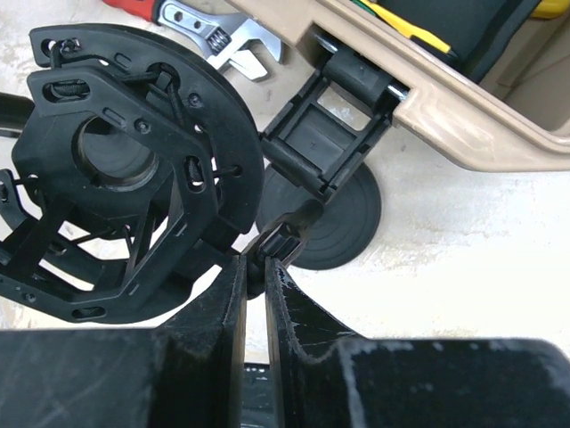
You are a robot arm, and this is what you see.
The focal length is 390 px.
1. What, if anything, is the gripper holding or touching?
The gripper's fingertips appear to be touching a dark, rod-like part beside the round black frame.
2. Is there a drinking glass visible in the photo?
No, there is no drinking glass visible in the photo.
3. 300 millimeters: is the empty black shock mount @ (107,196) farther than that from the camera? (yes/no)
no
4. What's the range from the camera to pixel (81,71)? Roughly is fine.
roughly 109 millimeters
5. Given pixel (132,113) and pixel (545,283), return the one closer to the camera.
pixel (132,113)
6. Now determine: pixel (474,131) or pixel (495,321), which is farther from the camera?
pixel (495,321)
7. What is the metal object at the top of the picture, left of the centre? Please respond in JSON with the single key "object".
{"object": "adjustable wrench"}
